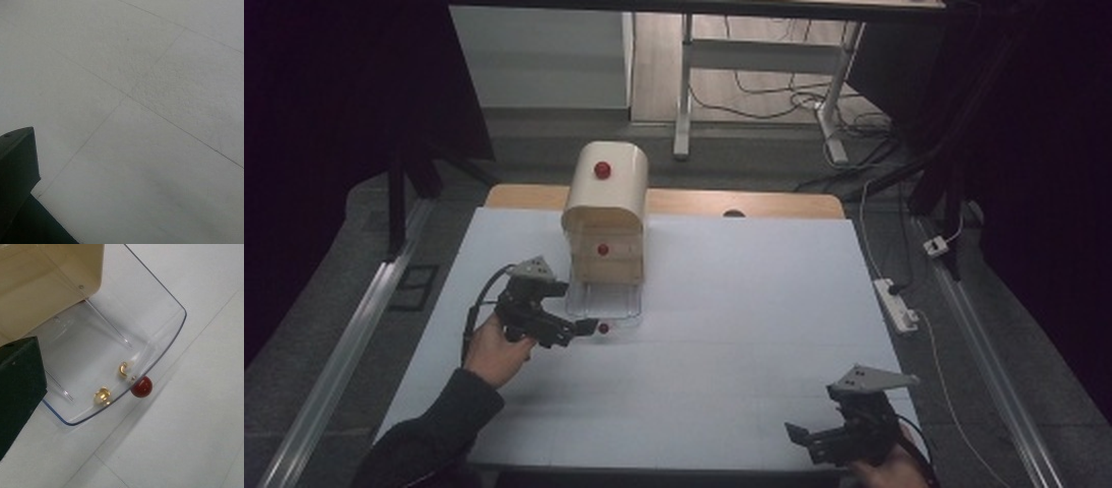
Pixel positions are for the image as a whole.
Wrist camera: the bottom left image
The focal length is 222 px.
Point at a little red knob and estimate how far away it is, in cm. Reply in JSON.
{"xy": [141, 386], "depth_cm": 16.3}
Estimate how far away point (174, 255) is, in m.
0.305
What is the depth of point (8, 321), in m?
0.185
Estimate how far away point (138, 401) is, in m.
0.193
